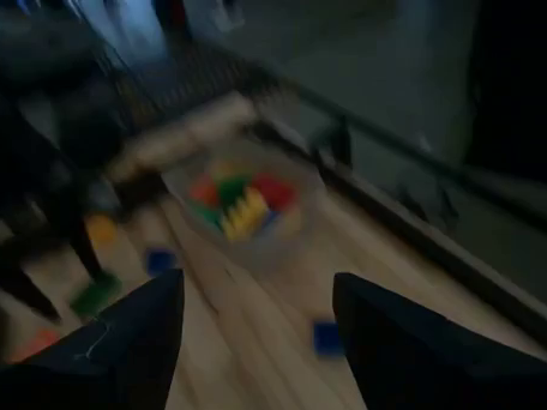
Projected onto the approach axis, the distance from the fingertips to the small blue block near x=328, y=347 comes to 22.8 cm.
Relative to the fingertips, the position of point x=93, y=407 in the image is lower.
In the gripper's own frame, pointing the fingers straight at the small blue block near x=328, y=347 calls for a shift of 9.2 cm to the right and 20.4 cm down.
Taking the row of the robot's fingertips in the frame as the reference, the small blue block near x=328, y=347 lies below it.
